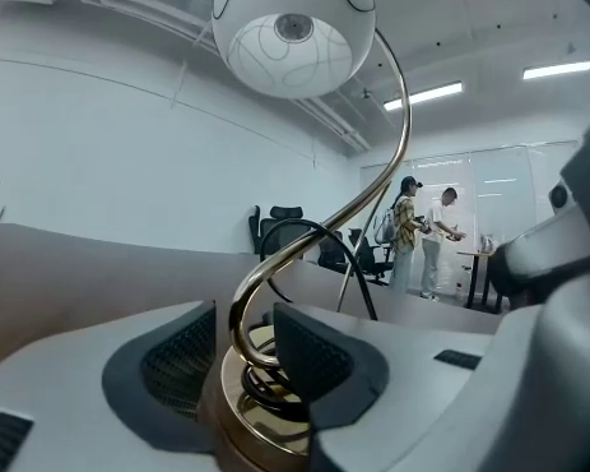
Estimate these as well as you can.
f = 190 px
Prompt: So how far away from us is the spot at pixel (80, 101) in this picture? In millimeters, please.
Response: 753

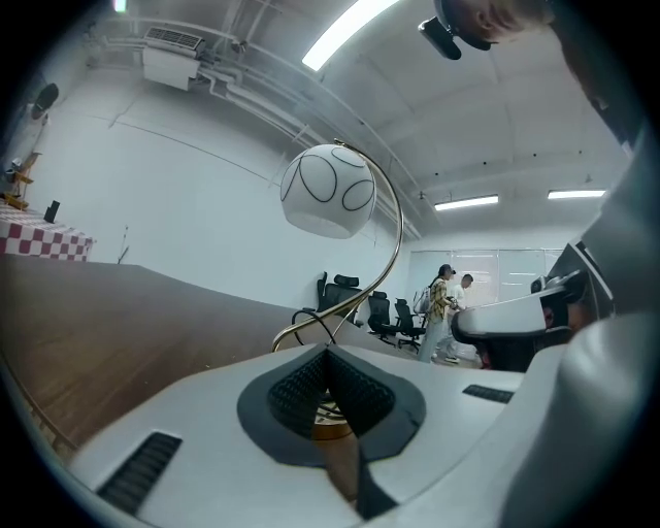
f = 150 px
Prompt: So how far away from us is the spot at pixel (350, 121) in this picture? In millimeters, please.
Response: 2091

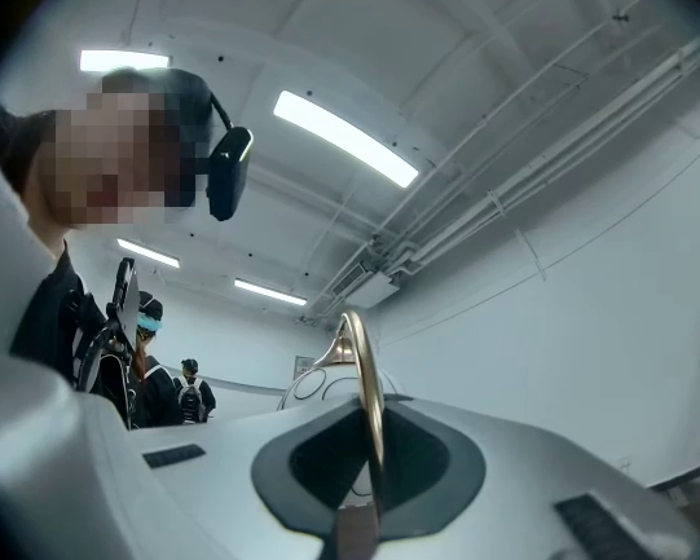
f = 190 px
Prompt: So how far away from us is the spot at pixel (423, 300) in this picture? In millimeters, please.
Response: 2587

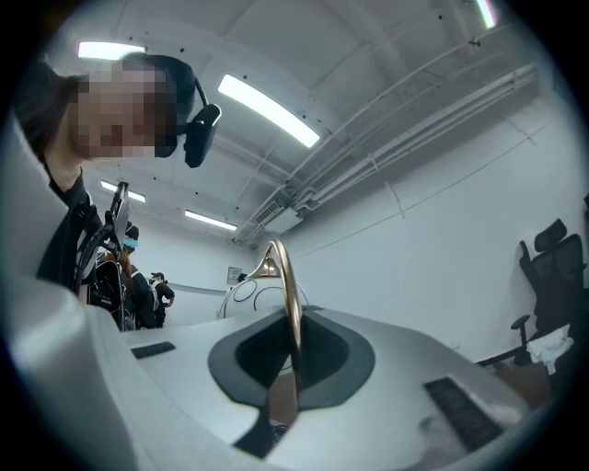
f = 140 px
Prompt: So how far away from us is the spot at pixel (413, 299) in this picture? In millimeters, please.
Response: 1233

